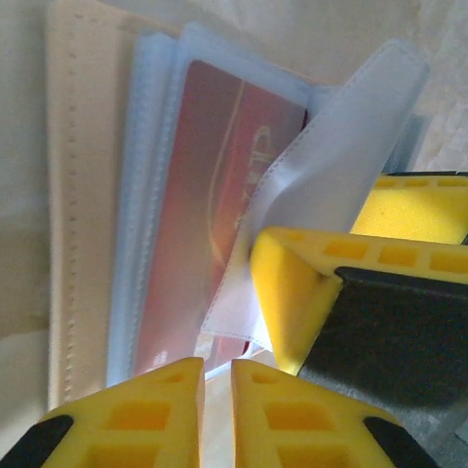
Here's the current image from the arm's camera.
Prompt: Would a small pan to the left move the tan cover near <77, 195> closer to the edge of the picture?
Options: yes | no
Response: no

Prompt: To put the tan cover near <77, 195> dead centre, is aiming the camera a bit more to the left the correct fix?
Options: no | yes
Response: yes

